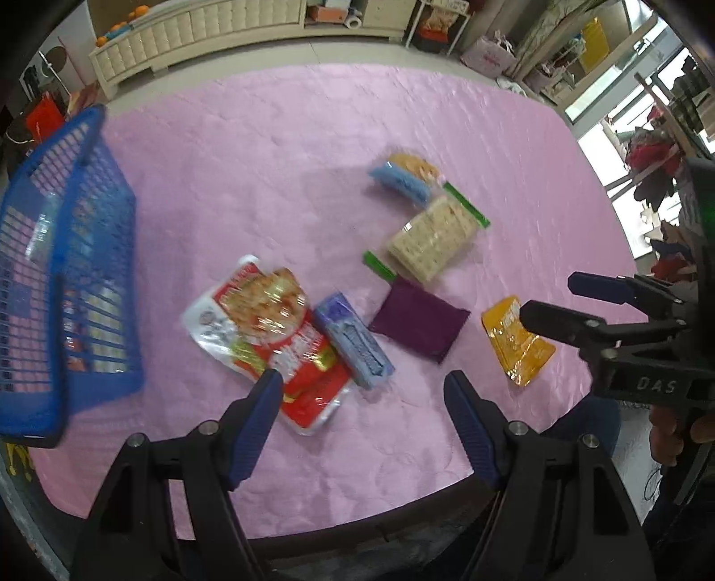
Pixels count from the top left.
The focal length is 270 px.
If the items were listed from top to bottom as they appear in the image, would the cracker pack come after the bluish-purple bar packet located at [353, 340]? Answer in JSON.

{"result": "no"}

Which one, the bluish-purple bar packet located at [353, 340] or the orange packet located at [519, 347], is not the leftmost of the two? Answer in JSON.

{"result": "the orange packet"}

